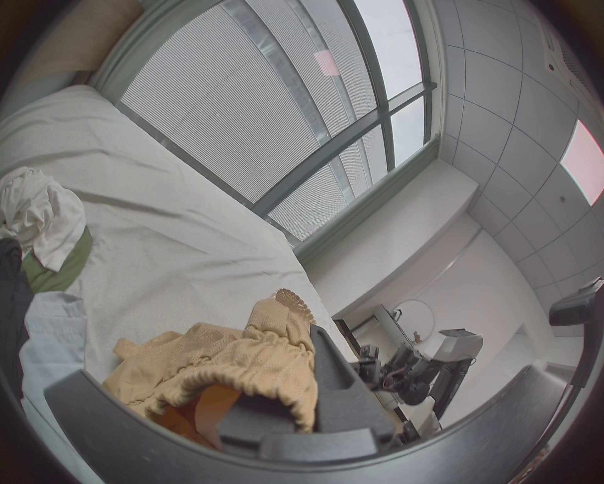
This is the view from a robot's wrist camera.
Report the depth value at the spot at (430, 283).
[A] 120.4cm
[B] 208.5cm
[B]
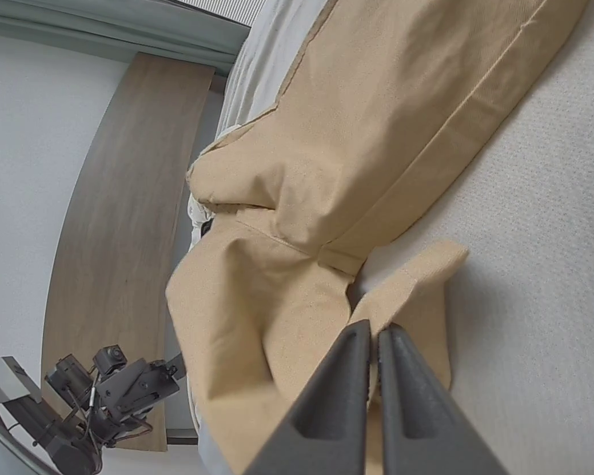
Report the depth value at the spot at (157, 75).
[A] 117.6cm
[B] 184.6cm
[A]
